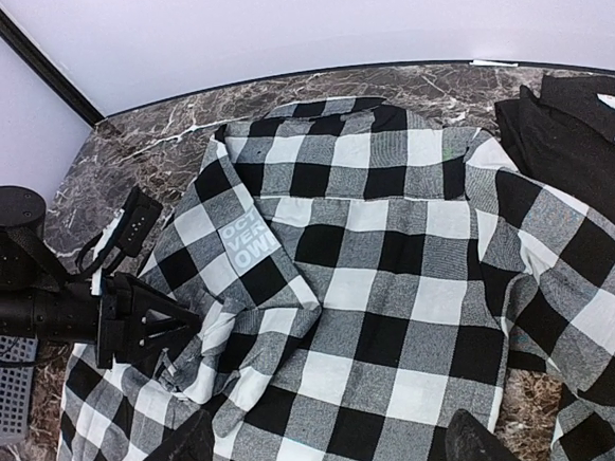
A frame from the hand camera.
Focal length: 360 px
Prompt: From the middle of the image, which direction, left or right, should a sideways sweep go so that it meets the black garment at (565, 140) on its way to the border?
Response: Right

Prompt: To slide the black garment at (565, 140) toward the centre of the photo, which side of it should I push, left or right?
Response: Right

